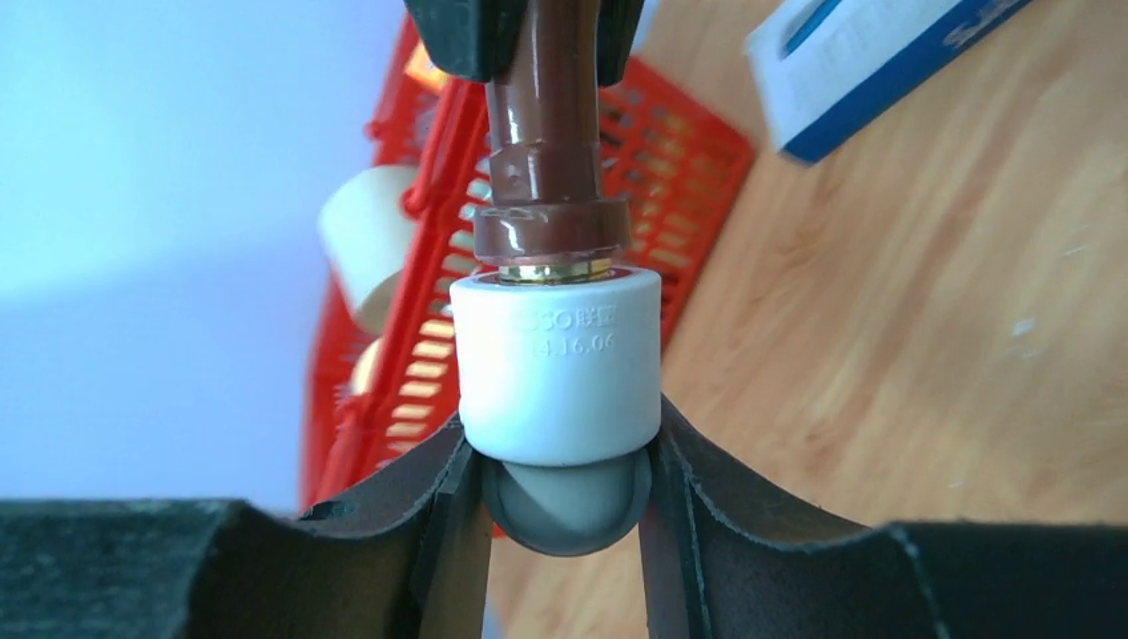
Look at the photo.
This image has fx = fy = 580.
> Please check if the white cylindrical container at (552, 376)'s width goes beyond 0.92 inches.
Yes
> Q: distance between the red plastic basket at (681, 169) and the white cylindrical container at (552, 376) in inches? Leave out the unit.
13.7
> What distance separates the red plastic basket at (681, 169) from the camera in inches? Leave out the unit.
16.2
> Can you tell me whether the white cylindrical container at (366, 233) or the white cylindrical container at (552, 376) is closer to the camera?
white cylindrical container at (552, 376)
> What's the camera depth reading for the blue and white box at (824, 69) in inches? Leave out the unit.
14.2
